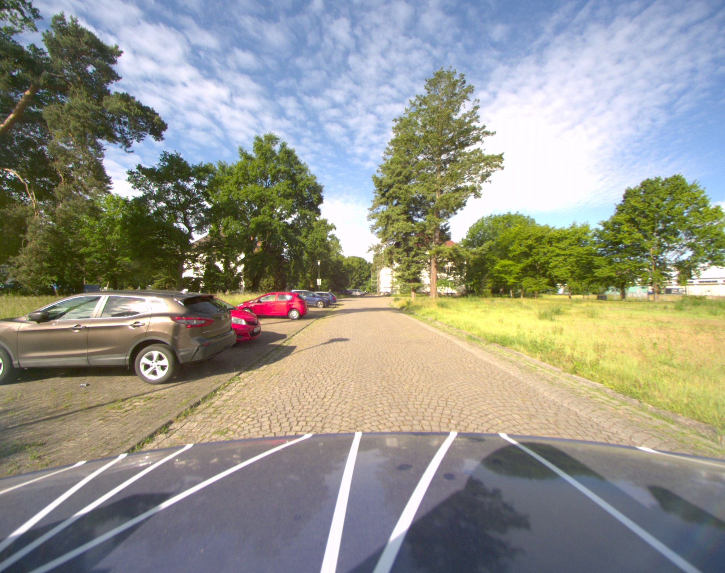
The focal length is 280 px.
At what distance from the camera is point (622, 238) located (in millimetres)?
25299

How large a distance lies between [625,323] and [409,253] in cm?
2569

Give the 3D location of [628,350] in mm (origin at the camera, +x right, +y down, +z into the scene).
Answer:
(7181, 1733, 7654)

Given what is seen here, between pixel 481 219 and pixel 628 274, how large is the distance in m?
37.9

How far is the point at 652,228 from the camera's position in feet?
85.9

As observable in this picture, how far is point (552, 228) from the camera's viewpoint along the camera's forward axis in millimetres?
39737

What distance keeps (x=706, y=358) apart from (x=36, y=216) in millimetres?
33220

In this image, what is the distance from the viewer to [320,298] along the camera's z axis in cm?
2525

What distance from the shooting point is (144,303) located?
188 inches

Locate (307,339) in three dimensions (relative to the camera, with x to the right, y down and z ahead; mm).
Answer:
(-1939, 1877, 9933)

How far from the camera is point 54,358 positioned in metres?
4.50

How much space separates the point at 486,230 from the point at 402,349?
55908 millimetres

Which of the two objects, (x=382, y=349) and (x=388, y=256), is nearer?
(x=382, y=349)

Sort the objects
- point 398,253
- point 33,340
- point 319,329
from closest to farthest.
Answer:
point 33,340 < point 319,329 < point 398,253

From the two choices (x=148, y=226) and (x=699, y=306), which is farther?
(x=148, y=226)

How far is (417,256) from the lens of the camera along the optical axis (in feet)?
122

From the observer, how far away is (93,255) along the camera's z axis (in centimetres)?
4236

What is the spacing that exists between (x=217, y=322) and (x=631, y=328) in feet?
49.0

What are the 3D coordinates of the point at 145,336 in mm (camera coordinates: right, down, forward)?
(-3561, 817, 4568)

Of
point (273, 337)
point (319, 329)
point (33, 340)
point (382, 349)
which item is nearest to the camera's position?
point (33, 340)

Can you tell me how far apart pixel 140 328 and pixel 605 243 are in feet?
123

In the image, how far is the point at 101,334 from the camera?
183 inches

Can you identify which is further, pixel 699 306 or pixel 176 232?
pixel 176 232
